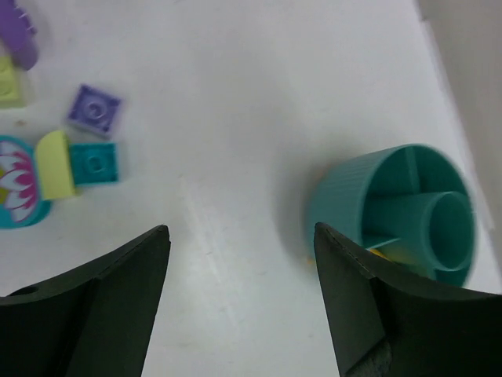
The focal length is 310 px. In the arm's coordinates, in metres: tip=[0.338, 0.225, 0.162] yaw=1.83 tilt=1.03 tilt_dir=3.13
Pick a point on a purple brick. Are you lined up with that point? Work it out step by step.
Purple brick: pixel (95, 109)
Spot straight below the gripper: (183, 227)
Offset right in the image ≈ -0.074 m
Offset up in the image ≈ 0.093 m
Image right, in the arm's axes = (cos(yaw), sin(yaw)) = (cos(1.83), sin(1.83)) = (-0.256, 0.967)
Image up, in the arm's axes = (-sin(yaw), cos(yaw)) = (-0.967, -0.256)
Move = offset right × image right + offset up × image up = -0.074 × (-0.256, 0.967) + 0.093 × (-0.967, -0.256) = (-0.071, -0.095) m
Target = tip + move = (0.338, 0.225) + (-0.071, -0.095) = (0.267, 0.130) m
Length of the move = √((-0.071)² + (-0.095)²) = 0.119 m
Lined up (within 0.02 m)? 0.119 ≥ 0.02, so no
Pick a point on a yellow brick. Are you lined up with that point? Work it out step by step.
Yellow brick: pixel (11, 98)
Spot straight below the gripper: (183, 227)
Offset right in the image ≈ -0.127 m
Offset up in the image ≈ 0.094 m
Image right, in the arm's axes = (cos(yaw), sin(yaw)) = (cos(1.83), sin(1.83)) = (-0.256, 0.967)
Image up, in the arm's axes = (-sin(yaw), cos(yaw)) = (-0.967, -0.256)
Move = offset right × image right + offset up × image up = -0.127 × (-0.256, 0.967) + 0.094 × (-0.967, -0.256) = (-0.058, -0.147) m
Target = tip + move = (0.338, 0.225) + (-0.058, -0.147) = (0.280, 0.078) m
Length of the move = √((-0.058)² + (-0.147)²) = 0.158 m
Lined up (within 0.02 m)? 0.158 ≥ 0.02, so no
